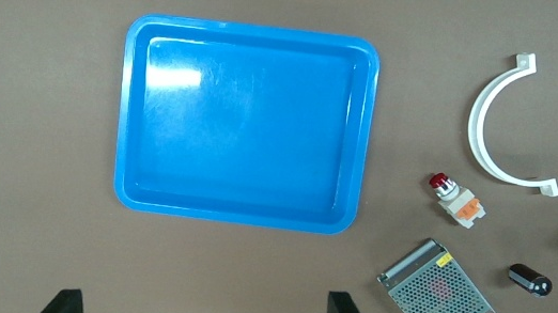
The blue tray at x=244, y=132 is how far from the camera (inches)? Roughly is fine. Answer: 23
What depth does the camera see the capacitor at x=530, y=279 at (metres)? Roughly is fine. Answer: 0.56
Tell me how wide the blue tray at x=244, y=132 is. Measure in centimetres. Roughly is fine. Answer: 33
